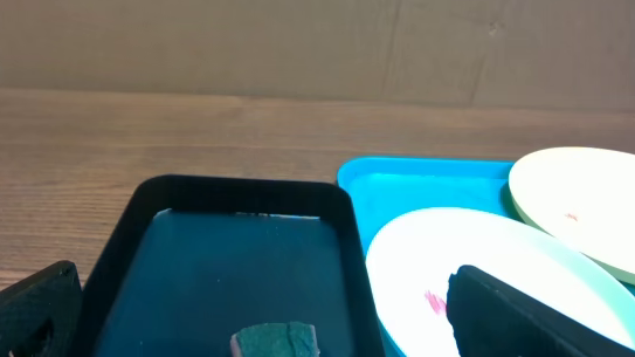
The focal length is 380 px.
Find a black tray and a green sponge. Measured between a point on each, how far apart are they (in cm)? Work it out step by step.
Black tray: pixel (232, 255), depth ≈ 32.1 cm
Green sponge: pixel (268, 340), depth ≈ 22.7 cm
Difference across the image ≈ 3.8 cm
Depth difference = 32.1 - 22.7 = 9.4 cm
Distance = √(difference across the image² + depth difference²) = √(3.8² + 9.4²) = 10.1 cm
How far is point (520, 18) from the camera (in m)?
0.545
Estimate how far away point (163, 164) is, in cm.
44.1
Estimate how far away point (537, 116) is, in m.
0.578
